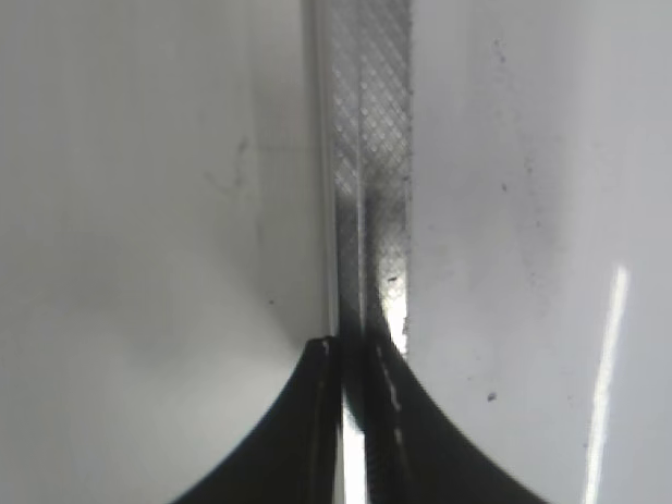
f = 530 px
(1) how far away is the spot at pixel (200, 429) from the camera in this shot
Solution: Around 13.4 centimetres.
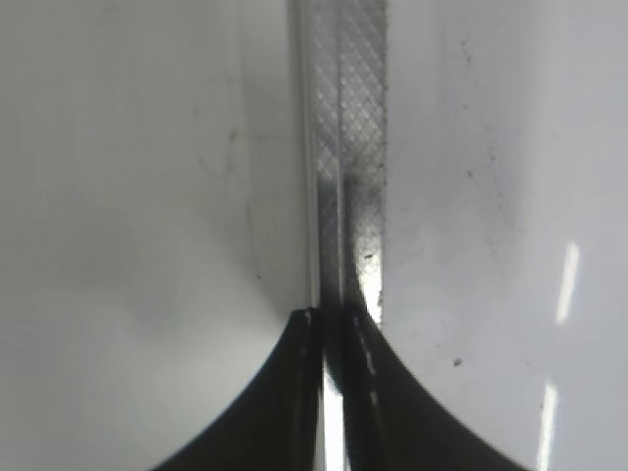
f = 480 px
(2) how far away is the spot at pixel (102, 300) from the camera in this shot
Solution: Around 12.1 centimetres.
